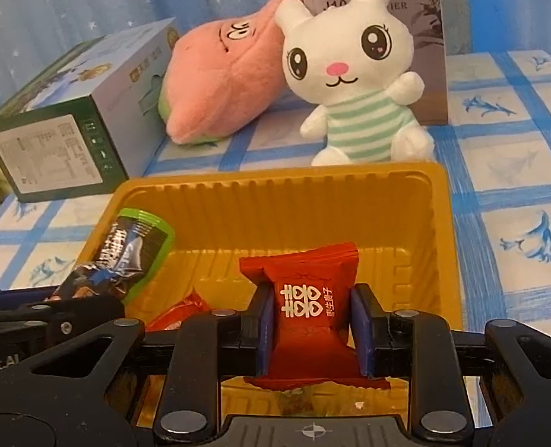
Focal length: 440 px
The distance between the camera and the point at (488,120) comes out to forty-four centimetres.
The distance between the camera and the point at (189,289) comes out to thirty-six centimetres.
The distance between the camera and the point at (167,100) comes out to forty-nine centimetres.
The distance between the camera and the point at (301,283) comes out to fourteen centimetres.
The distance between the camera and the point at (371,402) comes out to twenty-six centimetres.
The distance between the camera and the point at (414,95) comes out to thirty-six centimetres.
